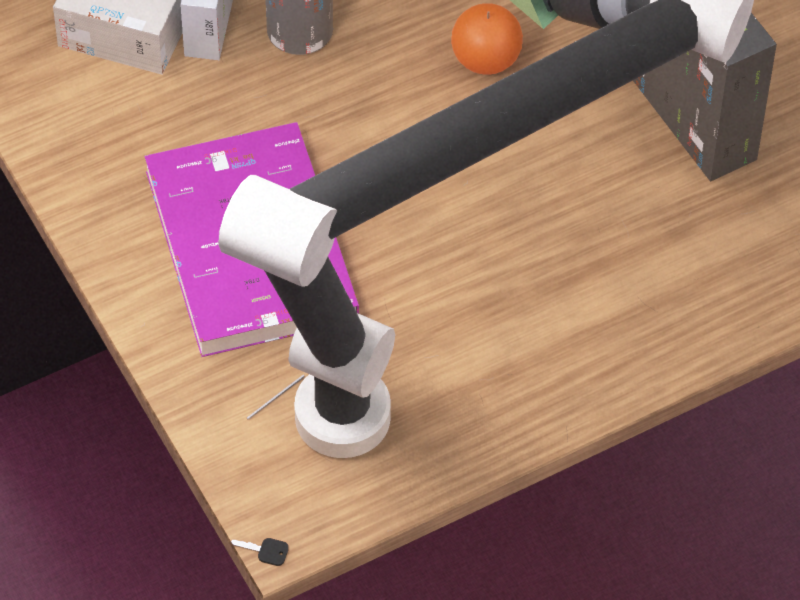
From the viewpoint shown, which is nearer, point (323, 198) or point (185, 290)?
point (323, 198)

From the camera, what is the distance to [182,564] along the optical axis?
13.841 feet

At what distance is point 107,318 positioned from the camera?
11.047 ft

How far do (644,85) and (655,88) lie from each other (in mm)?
27

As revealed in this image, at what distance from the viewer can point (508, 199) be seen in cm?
345.8

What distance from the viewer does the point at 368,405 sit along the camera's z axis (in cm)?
325.9

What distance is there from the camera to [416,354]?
334.5 centimetres

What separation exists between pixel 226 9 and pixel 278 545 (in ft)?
2.21

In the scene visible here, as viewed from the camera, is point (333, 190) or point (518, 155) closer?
point (333, 190)

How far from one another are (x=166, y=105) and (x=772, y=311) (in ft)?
2.30

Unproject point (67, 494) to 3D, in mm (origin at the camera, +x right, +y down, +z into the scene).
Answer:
(-442, 259, 4277)

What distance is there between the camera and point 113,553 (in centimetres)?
422.7

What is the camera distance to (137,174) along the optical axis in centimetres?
347.2

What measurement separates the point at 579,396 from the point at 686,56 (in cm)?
38.1

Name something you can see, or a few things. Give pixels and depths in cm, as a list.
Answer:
- box [121,30]: 350.6 cm

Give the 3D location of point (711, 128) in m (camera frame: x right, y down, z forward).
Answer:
(0.330, -0.182, 3.410)

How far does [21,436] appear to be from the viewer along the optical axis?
14.195 feet

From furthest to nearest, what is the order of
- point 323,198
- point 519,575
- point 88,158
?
point 519,575, point 88,158, point 323,198
